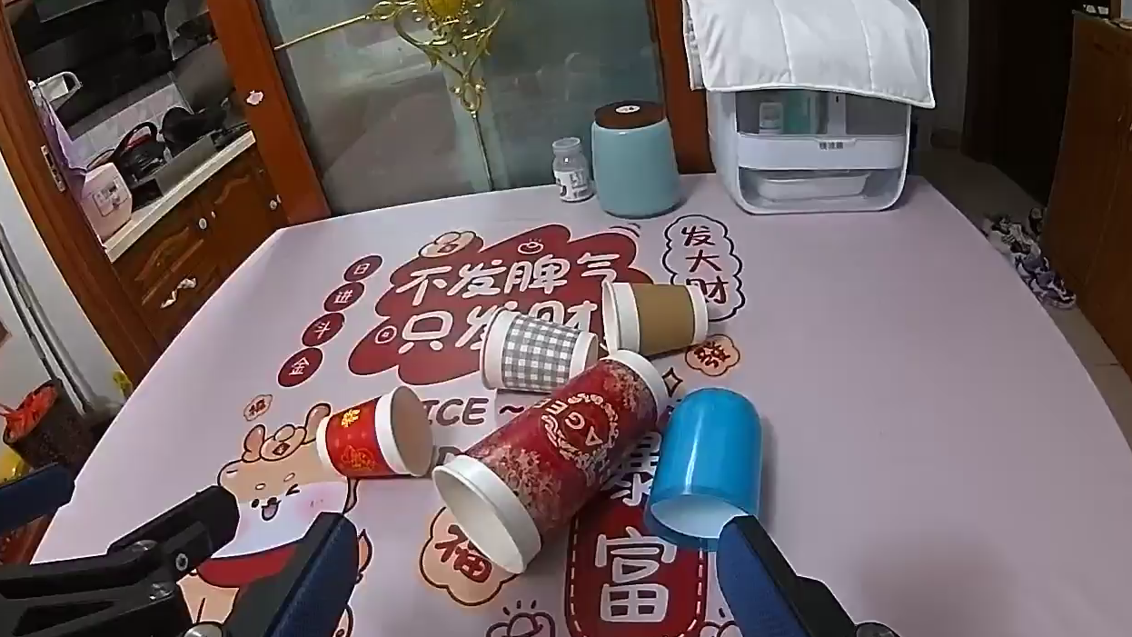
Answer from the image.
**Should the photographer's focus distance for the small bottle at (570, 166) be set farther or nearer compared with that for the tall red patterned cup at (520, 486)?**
farther

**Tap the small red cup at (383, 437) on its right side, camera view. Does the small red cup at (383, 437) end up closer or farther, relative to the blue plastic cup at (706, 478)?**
farther

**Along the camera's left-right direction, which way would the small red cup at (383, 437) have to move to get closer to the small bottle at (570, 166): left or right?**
right

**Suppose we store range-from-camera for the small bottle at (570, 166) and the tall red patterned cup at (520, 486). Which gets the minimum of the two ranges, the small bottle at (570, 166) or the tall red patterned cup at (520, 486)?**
the tall red patterned cup

